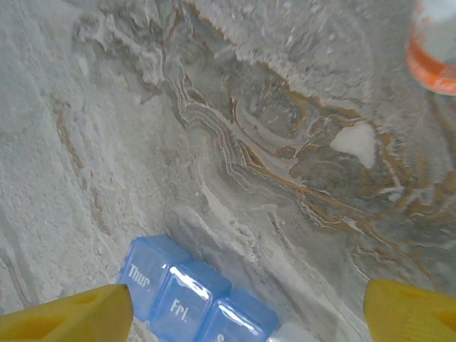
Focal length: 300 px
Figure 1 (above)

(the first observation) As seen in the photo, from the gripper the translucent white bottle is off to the right.
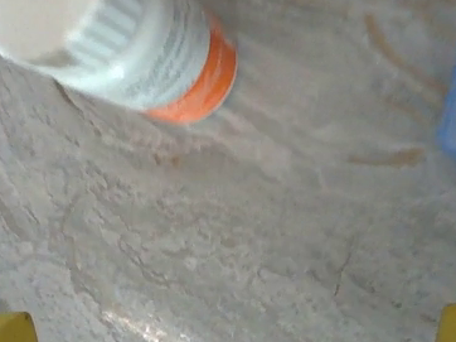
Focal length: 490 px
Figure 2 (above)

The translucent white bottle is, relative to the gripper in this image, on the left.
